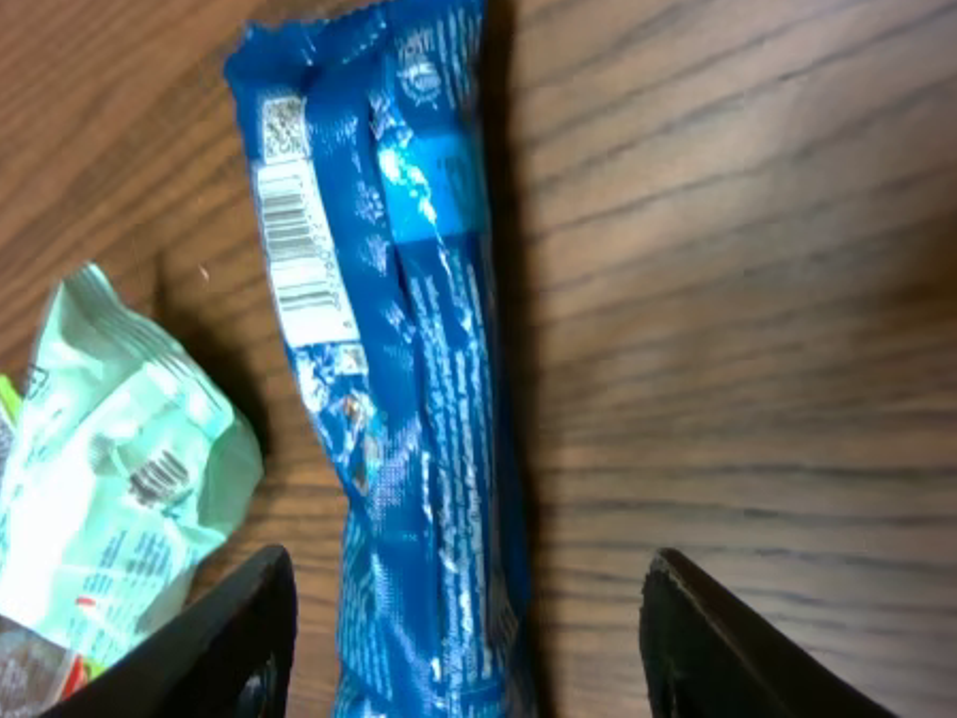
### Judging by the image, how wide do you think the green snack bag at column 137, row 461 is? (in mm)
60 millimeters

